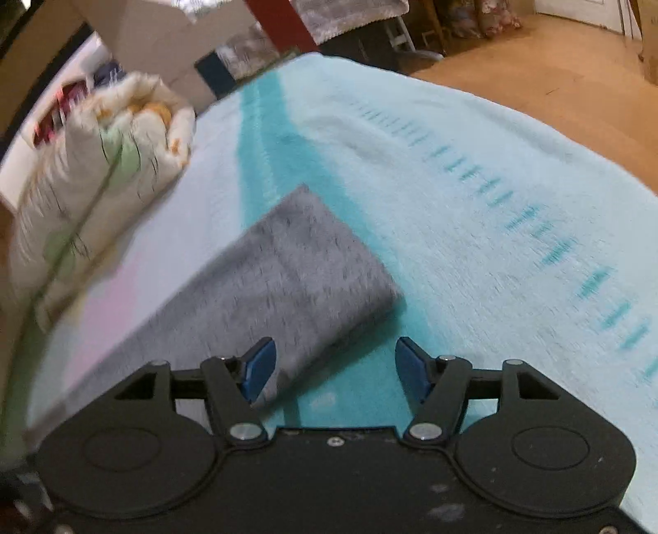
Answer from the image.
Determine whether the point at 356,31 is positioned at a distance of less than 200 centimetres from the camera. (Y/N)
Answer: Y.
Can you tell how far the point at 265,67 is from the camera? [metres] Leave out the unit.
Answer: 0.700
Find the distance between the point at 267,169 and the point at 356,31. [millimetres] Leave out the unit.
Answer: 1294
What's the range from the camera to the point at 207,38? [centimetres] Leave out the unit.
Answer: 62.6
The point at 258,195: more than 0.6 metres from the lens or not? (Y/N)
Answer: N.
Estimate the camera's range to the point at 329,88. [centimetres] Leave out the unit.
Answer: 38.2
